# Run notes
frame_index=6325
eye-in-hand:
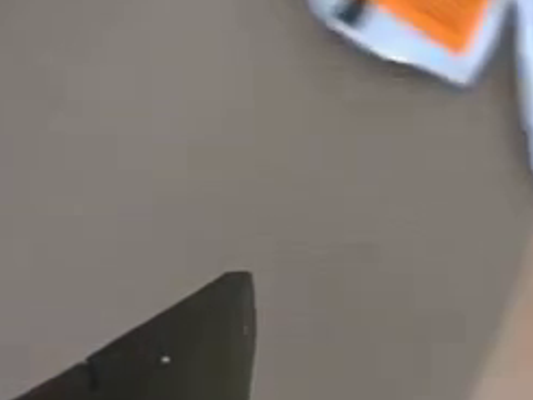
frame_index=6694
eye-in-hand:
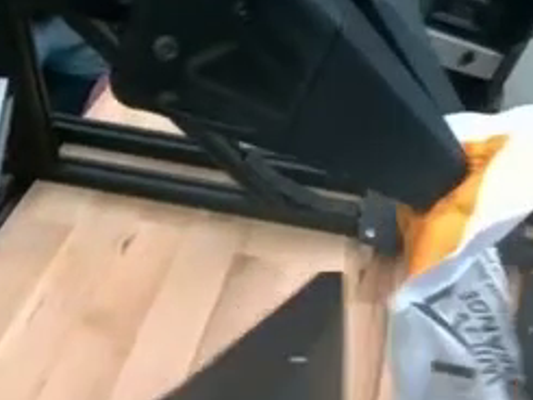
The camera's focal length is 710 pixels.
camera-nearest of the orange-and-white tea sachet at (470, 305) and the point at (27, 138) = the orange-and-white tea sachet at (470, 305)
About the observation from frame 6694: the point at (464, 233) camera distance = 11 cm
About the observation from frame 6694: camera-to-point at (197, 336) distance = 55 cm
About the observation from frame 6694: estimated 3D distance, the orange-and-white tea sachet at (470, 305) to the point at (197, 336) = 46 cm
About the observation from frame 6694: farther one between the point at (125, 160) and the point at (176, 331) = the point at (125, 160)
